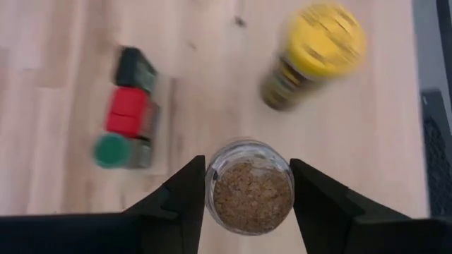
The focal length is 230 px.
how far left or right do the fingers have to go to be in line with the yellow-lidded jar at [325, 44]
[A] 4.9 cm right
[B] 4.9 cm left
A
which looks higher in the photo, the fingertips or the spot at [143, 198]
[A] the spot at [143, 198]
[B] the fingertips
B
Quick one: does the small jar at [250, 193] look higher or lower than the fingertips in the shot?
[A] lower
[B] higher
A
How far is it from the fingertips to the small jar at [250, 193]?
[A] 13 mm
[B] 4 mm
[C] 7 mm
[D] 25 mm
D
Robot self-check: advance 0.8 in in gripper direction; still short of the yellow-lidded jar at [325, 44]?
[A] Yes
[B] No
A
